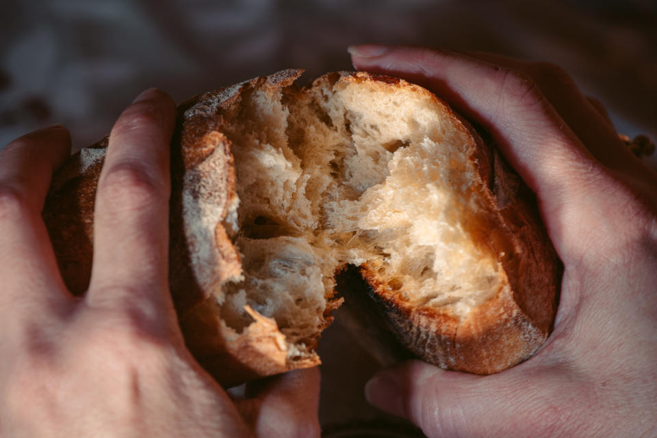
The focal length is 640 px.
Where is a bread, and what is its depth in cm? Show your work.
Location: (335, 217)
Endpoints: (52, 188), (557, 258)
Span in the image = sqrt((557 - 52)^2 + (258 - 188)^2) = 510 px
Actual span: about 14.5 cm
Depth = focal length * actual span / span in the image = 640 * 14.5 / 510 = 18.2 cm
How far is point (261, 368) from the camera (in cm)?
17.2
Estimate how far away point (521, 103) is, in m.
0.19
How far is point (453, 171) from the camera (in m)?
0.18
